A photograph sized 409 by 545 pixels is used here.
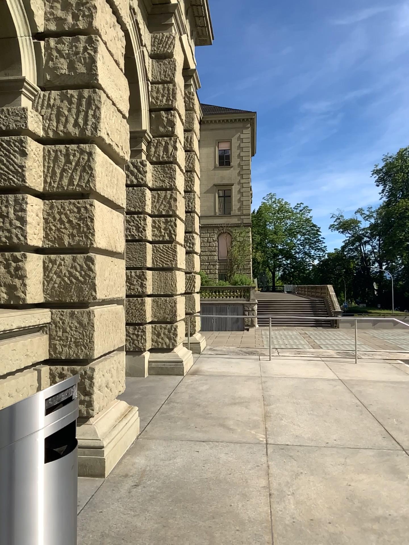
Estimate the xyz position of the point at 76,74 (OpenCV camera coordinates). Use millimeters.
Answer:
(-1185, -1794, 4234)

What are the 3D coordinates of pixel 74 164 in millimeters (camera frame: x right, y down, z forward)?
(-1197, -953, 4207)

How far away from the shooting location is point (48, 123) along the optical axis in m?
4.20

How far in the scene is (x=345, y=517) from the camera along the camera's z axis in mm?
3195

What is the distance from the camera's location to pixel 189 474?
383 centimetres

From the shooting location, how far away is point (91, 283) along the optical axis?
4211 millimetres

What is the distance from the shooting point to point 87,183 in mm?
4195

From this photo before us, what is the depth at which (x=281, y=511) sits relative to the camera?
3281mm

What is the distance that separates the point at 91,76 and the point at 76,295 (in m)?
2.05

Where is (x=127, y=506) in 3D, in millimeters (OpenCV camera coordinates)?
(-561, 1778, 3355)

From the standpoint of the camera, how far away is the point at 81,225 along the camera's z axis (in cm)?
417

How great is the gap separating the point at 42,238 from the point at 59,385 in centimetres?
223

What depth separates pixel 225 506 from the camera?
11.0 ft

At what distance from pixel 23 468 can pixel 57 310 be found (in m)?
2.58

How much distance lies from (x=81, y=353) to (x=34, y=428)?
2.45 m

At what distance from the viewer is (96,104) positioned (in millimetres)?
4215
